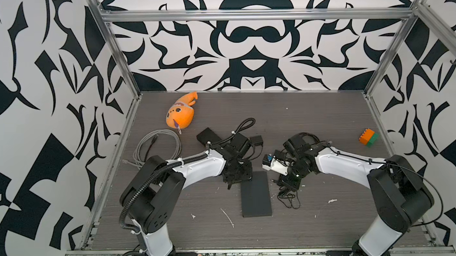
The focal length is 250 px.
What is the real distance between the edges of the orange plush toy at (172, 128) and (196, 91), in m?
0.249
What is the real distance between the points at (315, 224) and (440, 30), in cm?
76.4
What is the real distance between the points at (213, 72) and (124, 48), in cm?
40.8
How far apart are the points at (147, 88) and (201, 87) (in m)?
0.282
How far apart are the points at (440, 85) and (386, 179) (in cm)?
58.1
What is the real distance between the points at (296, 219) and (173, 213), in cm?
50.0
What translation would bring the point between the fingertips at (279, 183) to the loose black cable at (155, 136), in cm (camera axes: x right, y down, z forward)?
-51.0, -16.6, 13.5
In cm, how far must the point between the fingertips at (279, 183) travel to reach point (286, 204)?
8.0
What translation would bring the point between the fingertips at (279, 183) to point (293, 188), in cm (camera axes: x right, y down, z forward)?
3.1, -1.2, -10.4
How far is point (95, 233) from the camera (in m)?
0.823
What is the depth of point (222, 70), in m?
1.196
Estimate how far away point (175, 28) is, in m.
1.028
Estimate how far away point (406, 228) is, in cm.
46.3
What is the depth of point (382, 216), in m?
0.506
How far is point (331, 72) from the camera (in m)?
1.207
